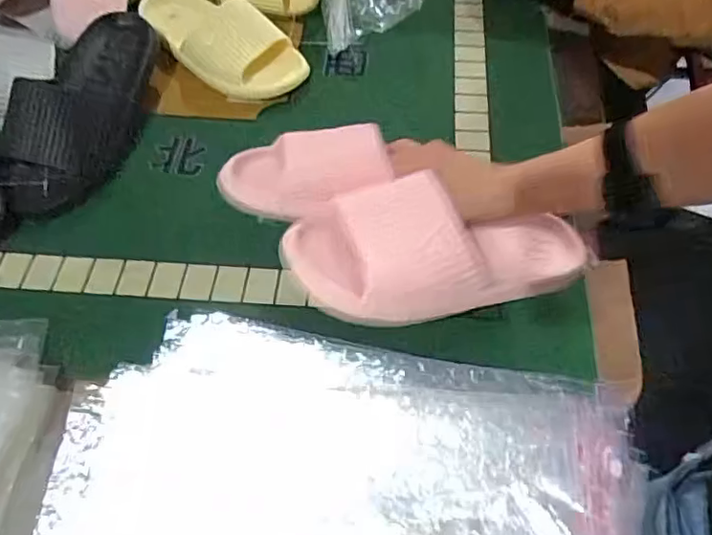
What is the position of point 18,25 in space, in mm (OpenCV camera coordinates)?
(-430, -309, 723)

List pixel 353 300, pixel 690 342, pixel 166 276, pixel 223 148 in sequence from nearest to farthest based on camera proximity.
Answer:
pixel 353 300
pixel 166 276
pixel 223 148
pixel 690 342

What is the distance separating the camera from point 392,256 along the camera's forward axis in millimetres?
421

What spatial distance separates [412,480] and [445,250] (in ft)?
0.603

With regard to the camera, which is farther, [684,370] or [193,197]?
[684,370]

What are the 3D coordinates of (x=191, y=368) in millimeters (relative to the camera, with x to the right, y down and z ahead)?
(-137, 84, 484)

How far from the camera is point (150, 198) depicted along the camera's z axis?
0.648 metres

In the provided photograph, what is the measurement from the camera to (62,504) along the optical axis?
438 millimetres

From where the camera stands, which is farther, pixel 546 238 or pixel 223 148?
pixel 223 148

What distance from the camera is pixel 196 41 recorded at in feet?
2.299

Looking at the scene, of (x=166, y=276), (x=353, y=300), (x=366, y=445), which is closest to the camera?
(x=353, y=300)

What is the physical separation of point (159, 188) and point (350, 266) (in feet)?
1.077

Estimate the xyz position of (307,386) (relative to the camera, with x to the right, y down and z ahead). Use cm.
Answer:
(-4.0, 9.8, 47.9)

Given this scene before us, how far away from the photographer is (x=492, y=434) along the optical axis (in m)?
0.458

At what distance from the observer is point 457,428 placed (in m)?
0.461

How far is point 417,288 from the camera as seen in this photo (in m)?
0.411

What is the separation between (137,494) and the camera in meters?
0.442

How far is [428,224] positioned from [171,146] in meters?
0.363

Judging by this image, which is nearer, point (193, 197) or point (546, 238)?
point (546, 238)

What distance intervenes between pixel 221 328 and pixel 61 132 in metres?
0.296

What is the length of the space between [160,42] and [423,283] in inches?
20.10

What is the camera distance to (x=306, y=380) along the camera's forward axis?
48.2 centimetres

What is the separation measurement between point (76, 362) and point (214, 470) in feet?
0.555
